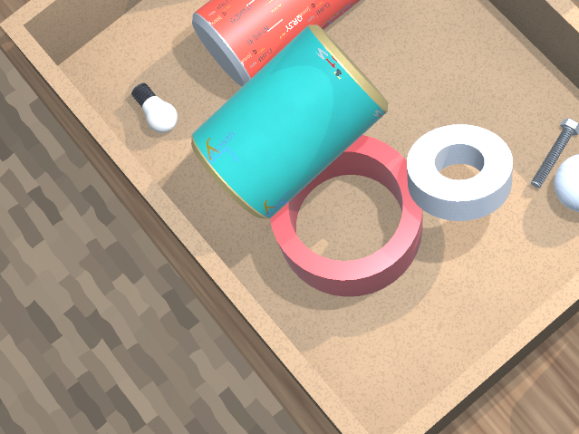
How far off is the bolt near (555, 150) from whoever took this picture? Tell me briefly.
It's roughly 32 inches from the lens.

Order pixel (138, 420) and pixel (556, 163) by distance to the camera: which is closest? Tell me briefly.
pixel (556, 163)

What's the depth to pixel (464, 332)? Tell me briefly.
Depth: 31 inches.

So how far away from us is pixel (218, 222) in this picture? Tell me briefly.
Somewhere near 33 inches.

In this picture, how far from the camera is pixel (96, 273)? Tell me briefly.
The camera is 69 inches from pixel (96, 273).

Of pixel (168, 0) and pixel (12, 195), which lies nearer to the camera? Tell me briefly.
Pixel (168, 0) is nearer.

